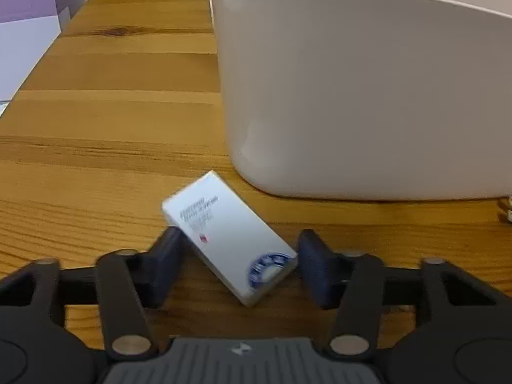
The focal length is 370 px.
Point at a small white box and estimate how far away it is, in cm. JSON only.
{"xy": [247, 255], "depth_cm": 15.3}
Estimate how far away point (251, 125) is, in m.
0.152
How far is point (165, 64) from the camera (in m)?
0.274
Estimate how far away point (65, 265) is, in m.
0.160
